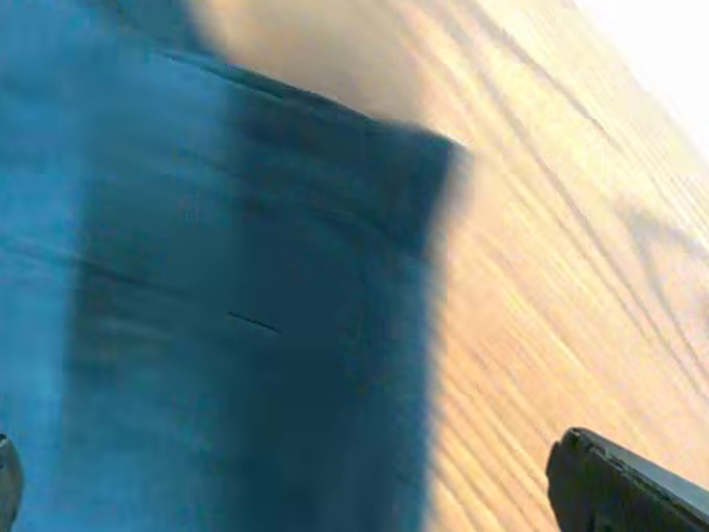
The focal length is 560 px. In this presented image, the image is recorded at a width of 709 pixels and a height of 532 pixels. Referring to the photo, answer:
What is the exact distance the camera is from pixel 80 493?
0.234 m

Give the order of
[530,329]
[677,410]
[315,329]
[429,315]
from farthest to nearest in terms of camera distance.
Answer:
1. [677,410]
2. [530,329]
3. [429,315]
4. [315,329]

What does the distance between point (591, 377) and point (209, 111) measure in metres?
0.284

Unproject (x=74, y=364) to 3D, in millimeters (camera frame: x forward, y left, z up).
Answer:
(242, 128, -45)

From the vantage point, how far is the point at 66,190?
254mm

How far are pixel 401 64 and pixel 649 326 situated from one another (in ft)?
0.794

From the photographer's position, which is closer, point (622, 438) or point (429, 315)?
point (429, 315)

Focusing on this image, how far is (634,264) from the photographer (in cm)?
40.6

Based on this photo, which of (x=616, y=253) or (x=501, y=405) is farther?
(x=616, y=253)

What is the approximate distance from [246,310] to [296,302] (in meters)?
0.027

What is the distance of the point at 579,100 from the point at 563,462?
1.208 feet

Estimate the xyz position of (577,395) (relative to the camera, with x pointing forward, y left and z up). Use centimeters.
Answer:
(36.4, -13.6, -8.0)

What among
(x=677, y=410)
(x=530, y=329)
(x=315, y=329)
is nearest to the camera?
(x=315, y=329)

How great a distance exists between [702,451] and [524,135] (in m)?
0.245

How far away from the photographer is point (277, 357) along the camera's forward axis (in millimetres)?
282

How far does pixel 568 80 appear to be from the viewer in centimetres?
41.0

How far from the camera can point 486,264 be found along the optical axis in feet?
1.153

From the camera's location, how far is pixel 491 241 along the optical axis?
35.6cm

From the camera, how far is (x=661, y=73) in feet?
1.378

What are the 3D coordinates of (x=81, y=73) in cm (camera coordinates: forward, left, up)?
(26.5, 13.7, 9.7)

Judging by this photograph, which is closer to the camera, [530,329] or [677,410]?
[530,329]

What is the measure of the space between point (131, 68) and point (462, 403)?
25.6cm

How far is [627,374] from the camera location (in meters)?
0.386
